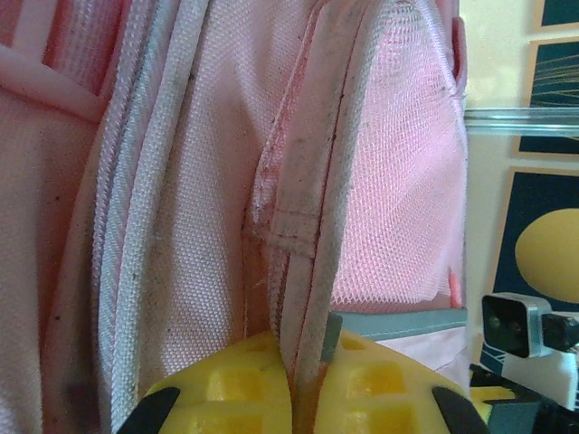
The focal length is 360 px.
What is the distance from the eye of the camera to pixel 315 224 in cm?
7.5

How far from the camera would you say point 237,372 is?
7.1 cm

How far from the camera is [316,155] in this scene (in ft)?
0.258

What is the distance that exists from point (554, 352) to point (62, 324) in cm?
29.6

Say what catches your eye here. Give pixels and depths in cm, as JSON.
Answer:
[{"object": "bag", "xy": [308, 227], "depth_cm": 7.7}]

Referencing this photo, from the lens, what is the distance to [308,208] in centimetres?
7.7

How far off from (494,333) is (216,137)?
28.3 cm

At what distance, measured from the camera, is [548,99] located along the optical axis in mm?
664

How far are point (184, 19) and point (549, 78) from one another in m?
0.724

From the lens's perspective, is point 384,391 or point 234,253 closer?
point 384,391

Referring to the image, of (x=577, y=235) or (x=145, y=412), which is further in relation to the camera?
(x=577, y=235)

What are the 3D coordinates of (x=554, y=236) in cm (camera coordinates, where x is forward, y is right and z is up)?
(68.4, 51.4, -3.3)

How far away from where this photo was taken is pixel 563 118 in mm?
685

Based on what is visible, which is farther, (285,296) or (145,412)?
(285,296)

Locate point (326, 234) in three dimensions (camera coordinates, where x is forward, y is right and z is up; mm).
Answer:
(73, 8, -3)

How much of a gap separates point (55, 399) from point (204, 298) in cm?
4.1

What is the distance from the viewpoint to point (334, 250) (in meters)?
0.073

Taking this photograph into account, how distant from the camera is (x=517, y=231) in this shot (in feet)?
2.338
